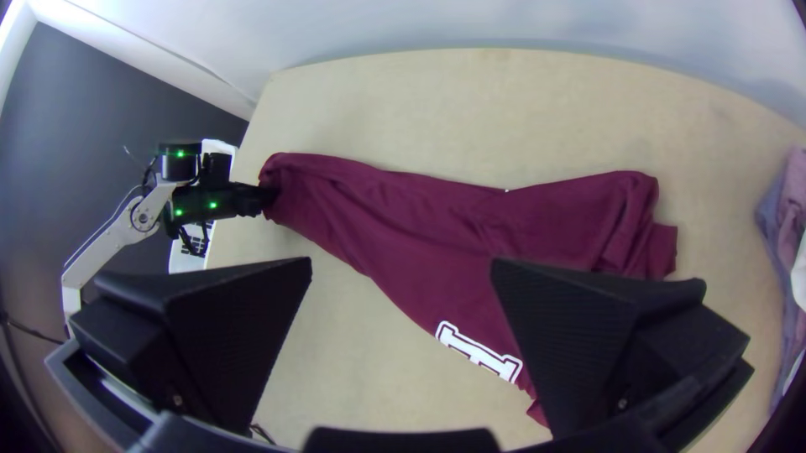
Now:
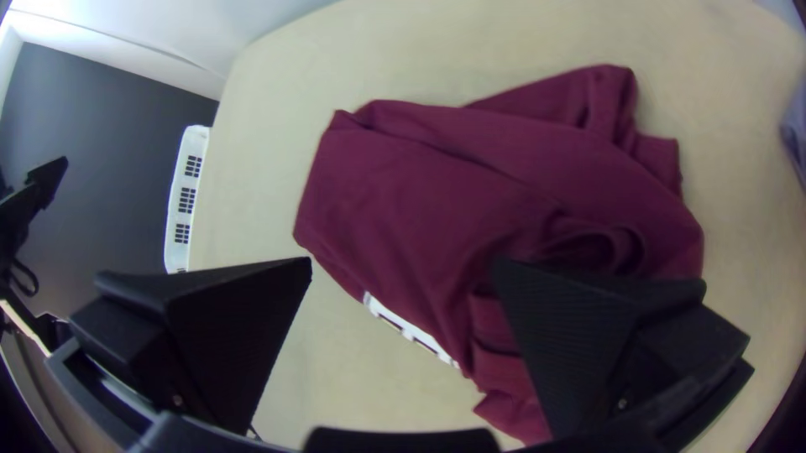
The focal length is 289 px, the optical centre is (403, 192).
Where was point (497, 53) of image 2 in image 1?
[557, 144]
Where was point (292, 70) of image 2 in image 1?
[349, 113]
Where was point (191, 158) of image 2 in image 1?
hidden
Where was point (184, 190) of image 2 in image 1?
hidden
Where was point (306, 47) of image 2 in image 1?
[364, 93]
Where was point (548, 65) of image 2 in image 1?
[595, 161]
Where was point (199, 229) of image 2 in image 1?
[225, 250]
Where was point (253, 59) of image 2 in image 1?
[294, 88]
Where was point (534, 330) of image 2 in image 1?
on the gripper
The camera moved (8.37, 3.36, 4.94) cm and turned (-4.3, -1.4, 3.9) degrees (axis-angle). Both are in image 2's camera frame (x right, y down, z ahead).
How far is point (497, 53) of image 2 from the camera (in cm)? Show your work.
Match in image 1: (557, 144)
Lens distortion: too large to triangulate
Estimated depth ≈ 20.7 cm
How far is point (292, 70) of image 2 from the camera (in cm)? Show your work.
Match in image 1: (349, 113)
Lens distortion: too large to triangulate
Estimated depth ≈ 39.2 cm
